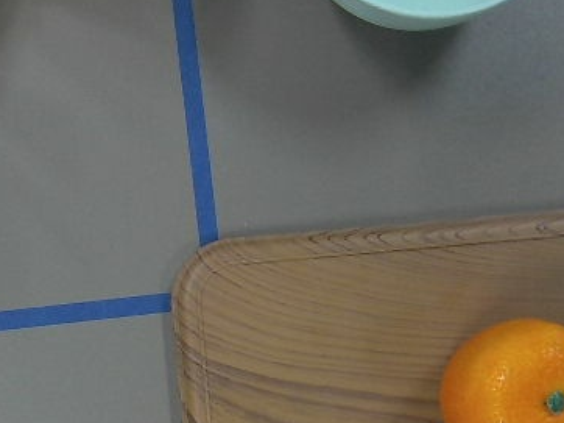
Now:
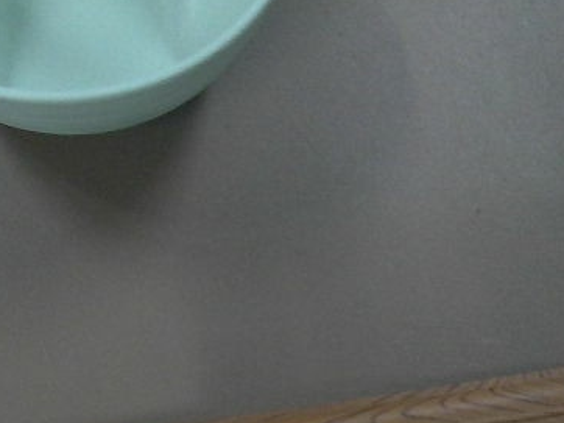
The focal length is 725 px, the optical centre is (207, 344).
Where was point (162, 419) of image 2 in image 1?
[441, 214]
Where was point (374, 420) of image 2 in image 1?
out of view
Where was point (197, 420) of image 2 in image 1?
[461, 216]
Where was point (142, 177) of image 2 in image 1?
[434, 56]
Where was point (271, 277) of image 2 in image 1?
[513, 128]
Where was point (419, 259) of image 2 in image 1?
out of view
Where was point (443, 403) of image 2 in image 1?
out of view
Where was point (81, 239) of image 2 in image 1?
[394, 97]
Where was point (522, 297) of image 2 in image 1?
out of view
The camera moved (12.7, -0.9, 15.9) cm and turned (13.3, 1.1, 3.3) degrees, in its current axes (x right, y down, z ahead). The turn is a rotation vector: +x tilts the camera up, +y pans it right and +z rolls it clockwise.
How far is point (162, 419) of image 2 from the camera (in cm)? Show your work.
Same point in image 1: (441, 214)
Lens distortion: small
With the camera's turn undone = (441, 214) rotated by (-13.3, -1.1, -3.3) degrees = (419, 371)
Parallax in x = 419 - 162 = 257 px
Pixels from centre = 419 - 207 = 212 px
Depth = (focal length * move right - pixels from centre * move ahead) / parallax = (725 * 12.7 - 212 * 15.9) / 257 = (9207.5 - 3370.8) / 257 = 5836.7 / 257 = 22.7 cm
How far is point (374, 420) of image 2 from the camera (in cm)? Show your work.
Same point in image 1: out of view, so can't triangulate
Estimated depth: about 21.9 cm
